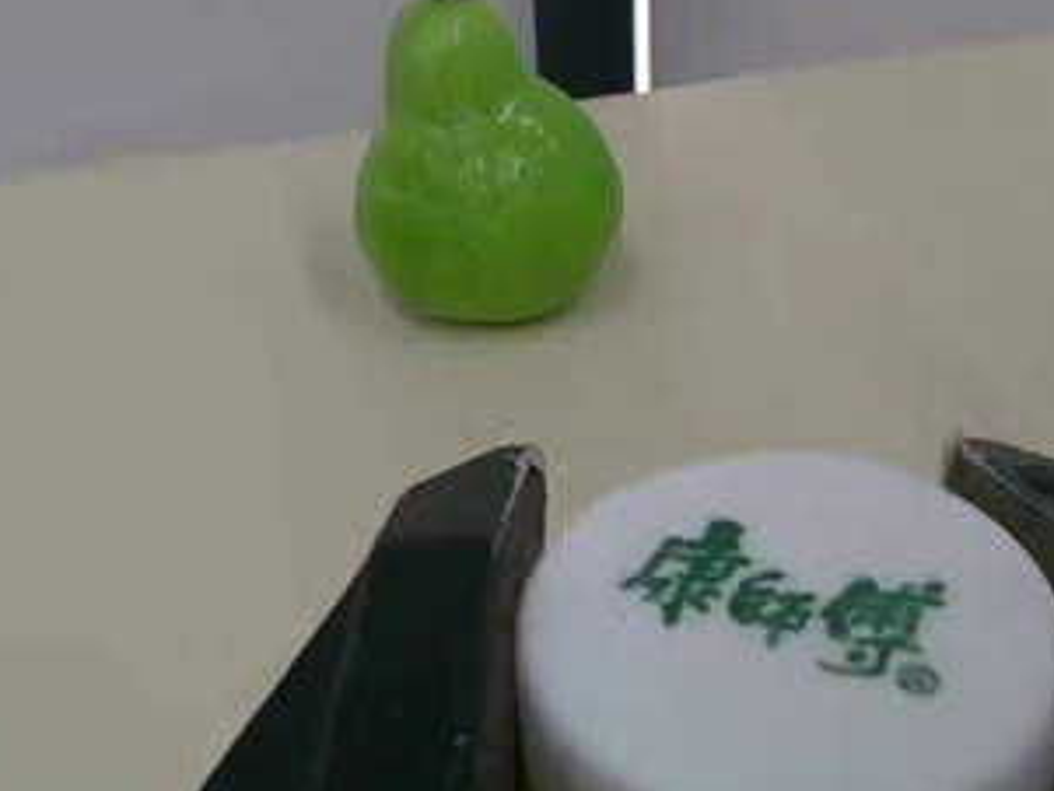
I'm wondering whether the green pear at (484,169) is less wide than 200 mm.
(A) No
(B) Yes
(B) Yes
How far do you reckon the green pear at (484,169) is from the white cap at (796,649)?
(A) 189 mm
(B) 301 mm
(B) 301 mm
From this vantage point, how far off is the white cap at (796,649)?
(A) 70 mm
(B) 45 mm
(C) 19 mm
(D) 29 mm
(A) 70 mm
